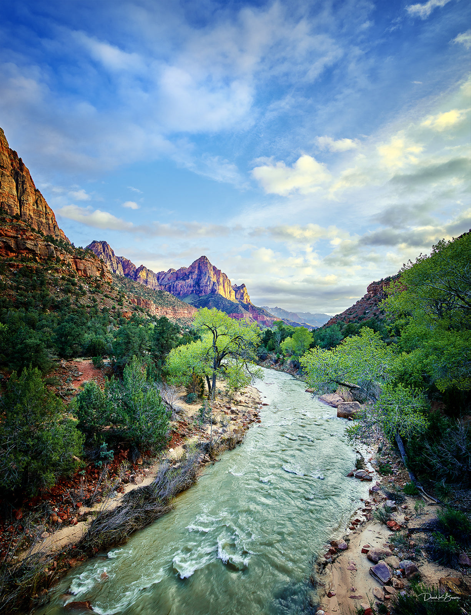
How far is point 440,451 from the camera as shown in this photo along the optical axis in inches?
337

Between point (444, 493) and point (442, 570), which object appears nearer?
point (442, 570)

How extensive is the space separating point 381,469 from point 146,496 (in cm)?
1086

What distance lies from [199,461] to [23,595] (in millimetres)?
7115

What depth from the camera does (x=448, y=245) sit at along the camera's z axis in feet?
39.7

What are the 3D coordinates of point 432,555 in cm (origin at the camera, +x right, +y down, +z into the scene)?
(492, 620, 561)

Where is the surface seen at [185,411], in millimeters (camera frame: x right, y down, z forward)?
(-3749, 7769, 16719)

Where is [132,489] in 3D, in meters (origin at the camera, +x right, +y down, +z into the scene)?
(-4.15, 7.31, 9.04)

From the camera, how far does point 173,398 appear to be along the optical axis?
15.8m

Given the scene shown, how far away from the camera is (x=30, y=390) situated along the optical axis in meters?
7.53

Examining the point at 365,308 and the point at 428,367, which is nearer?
the point at 428,367

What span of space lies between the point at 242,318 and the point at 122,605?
16.3 m

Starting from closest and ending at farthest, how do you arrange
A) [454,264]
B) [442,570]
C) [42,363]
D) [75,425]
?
[442,570] < [75,425] < [454,264] < [42,363]

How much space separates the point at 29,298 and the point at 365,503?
143 ft

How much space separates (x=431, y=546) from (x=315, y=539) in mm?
3335

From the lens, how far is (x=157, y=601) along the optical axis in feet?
19.0

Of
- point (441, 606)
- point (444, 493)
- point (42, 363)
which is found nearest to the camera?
point (441, 606)

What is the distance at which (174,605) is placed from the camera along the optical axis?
575 cm

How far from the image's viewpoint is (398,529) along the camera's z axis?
7000mm

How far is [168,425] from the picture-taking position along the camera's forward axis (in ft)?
41.2

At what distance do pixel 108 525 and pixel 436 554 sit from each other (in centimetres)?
931

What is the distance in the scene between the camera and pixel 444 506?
730 centimetres

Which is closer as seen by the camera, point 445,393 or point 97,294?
point 445,393
